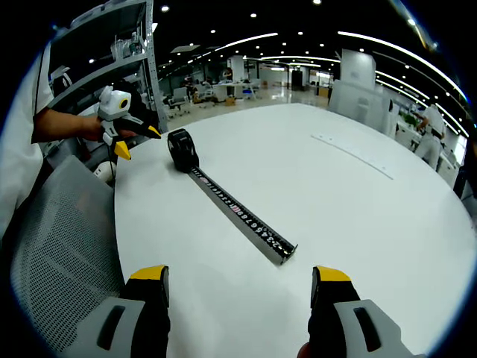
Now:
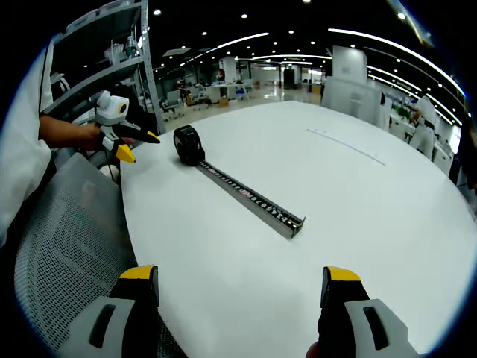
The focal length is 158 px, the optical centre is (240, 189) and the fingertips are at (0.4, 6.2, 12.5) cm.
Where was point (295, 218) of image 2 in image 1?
[287, 243]
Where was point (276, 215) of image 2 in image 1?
[267, 239]
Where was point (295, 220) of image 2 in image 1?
[287, 245]
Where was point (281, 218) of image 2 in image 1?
[271, 242]
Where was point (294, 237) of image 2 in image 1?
[284, 264]
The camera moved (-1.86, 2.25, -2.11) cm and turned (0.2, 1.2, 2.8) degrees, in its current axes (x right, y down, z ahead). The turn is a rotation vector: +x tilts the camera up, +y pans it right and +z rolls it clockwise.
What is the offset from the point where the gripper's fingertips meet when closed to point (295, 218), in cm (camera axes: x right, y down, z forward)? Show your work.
Same point in image 1: (287, 243)
Lens distortion: too large to triangulate
Depth ≈ 19.4 cm
Right of the camera ≈ 7.1 cm
Down from the camera ≈ 3.7 cm
Offset = (right, down, depth) - fingertips = (7.1, 3.7, 19.4) - (0.4, 6.2, 12.5) = (6.7, -2.5, 6.9) cm
Between the fingers? no
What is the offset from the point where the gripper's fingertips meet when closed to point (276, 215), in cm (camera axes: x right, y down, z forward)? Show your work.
Same point in image 1: (267, 239)
Lens distortion: small
With the camera's turn undone = (267, 239) rotated by (-0.2, -1.2, -2.8) degrees = (266, 238)
Parallax in y = 238 - 215 = 23 px
Pixels from centre = 238 - 189 = 49 px
Depth = (focal length × move down - pixels from centre × move ahead) / parallax = (158 × 2.25 - 49 × (-2.11)) / 23 = (355.5 - (-103.39)) / 23 = 458.89 / 23 = 20.0 cm
Right of the camera ≈ 4.7 cm
Down from the camera ≈ 3.4 cm
Offset = (right, down, depth) - fingertips = (4.7, 3.4, 20.0) - (0.4, 6.2, 12.5) = (4.3, -2.8, 7.5) cm
Between the fingers? no
